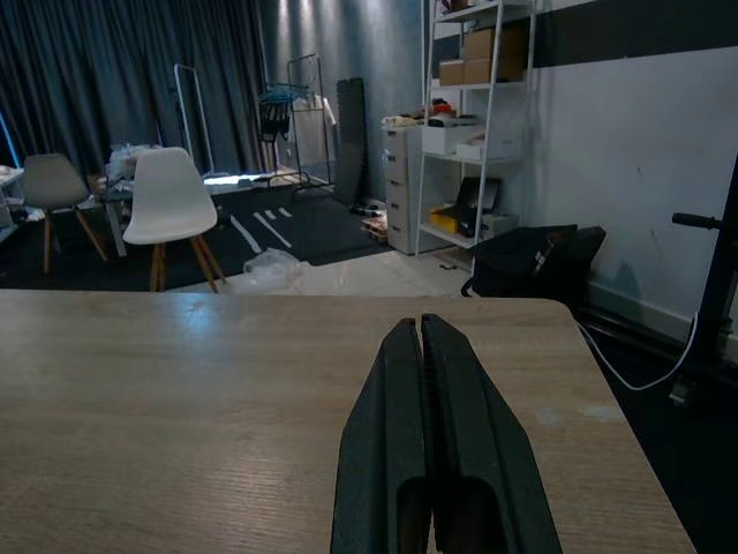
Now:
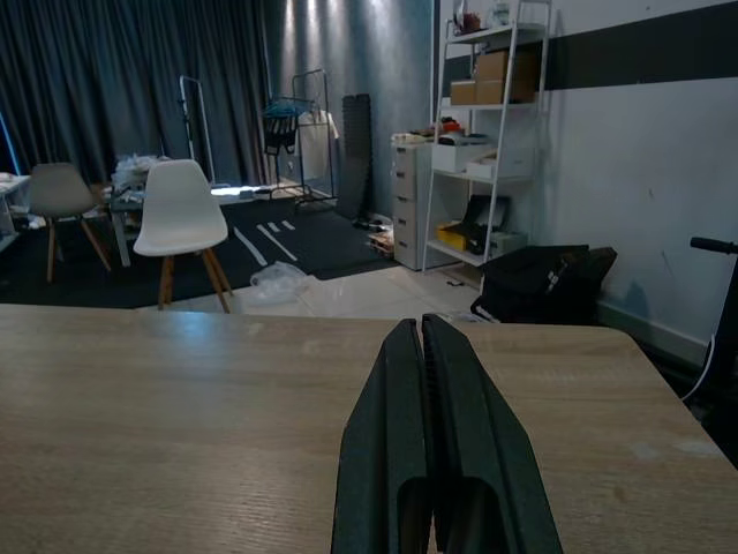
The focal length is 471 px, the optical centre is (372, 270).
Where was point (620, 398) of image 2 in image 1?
[537, 367]
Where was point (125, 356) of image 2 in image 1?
[61, 334]
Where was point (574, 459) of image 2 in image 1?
hidden
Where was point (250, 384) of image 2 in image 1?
[175, 359]
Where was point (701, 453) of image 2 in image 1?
[601, 416]
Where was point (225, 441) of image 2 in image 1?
[135, 411]
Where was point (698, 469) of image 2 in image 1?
[592, 431]
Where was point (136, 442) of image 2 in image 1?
[49, 414]
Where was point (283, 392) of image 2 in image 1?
[204, 366]
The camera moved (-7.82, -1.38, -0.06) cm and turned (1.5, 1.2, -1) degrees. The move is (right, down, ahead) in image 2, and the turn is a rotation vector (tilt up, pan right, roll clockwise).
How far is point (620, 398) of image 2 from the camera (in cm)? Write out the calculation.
Same point in image 1: (537, 367)
Lens distortion: small
Without the rotation = (537, 367) rotated by (-1.5, -1.2, 1) degrees = (525, 382)
Disparity in x = 525 − 620 = -95 px
Pixels from centre = 525 − 372 = 153 px
Depth = (focal length × move right − pixels from centre × move ahead) / disparity = (471 × (-7.82) − 153 × (-0.06)) / (-95) = (-3683.22 − (-9.18)) / (-95) = -3674.04 / (-95) = 38.7 cm
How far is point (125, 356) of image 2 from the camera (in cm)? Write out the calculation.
Same point in image 1: (61, 334)
Lens distortion: small
Without the rotation = (61, 334) rotated by (-1.5, -1.2, 1) degrees = (44, 342)
Disparity in x = 44 − 125 = -81 px
Pixels from centre = 44 − 372 = -328 px
Depth = (focal length × move right − pixels from centre × move ahead) / disparity = (471 × (-7.82) − (-328) × (-0.06)) / (-81) = (-3683.22 − 19.68) / (-81) = -3702.9 / (-81) = 45.7 cm
